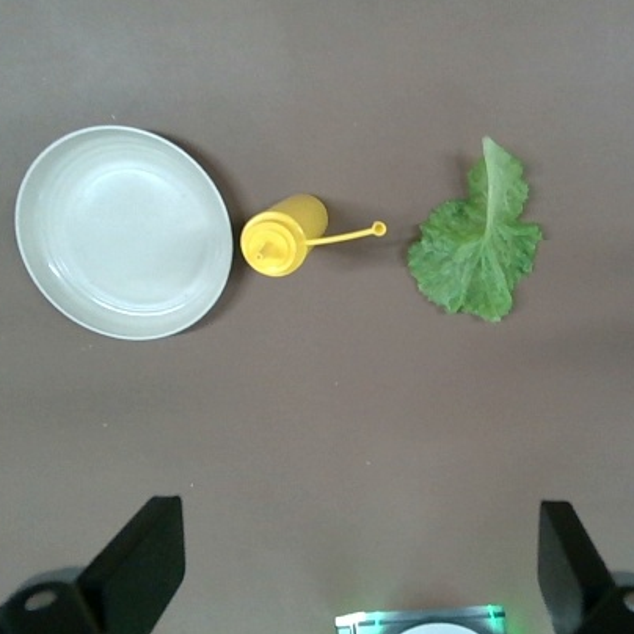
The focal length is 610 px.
### How should the gripper move laterally to line up with the yellow squeeze bottle: to the right or to the left?
left

### which side of the image does the green leaf need to move toward to line up with the gripper?
left

